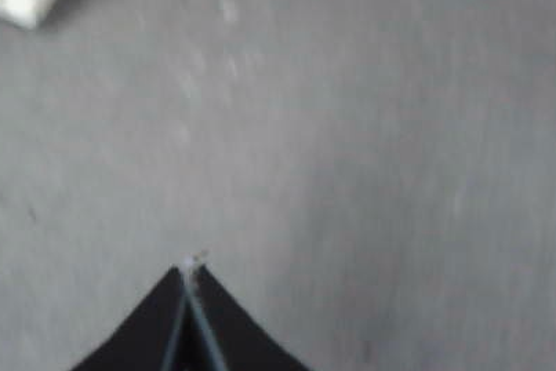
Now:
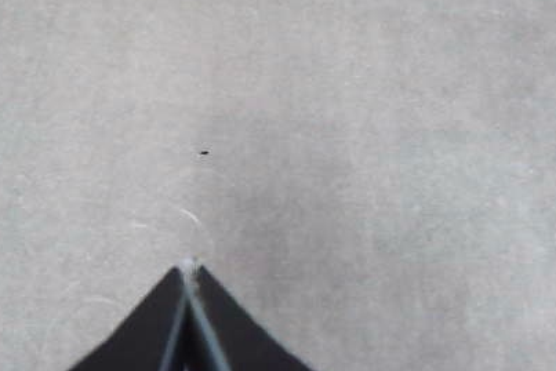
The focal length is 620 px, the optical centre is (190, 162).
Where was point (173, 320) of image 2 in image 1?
on the gripper
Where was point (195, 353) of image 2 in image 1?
on the gripper
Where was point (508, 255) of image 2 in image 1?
out of view
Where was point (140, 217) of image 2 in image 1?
out of view
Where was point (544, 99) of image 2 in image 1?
out of view
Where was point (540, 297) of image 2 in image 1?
out of view
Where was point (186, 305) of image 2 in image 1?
on the gripper
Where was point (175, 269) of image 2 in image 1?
on the gripper
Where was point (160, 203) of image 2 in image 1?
out of view
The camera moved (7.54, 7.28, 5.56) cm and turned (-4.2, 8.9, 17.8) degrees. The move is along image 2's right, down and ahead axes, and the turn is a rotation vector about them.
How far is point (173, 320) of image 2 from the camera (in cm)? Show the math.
Same point in image 1: it moves with the camera, so can't triangulate
Estimated depth ≈ 10.3 cm
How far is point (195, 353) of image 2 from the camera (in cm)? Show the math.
Same point in image 1: it moves with the camera, so can't triangulate
Estimated depth ≈ 11.1 cm
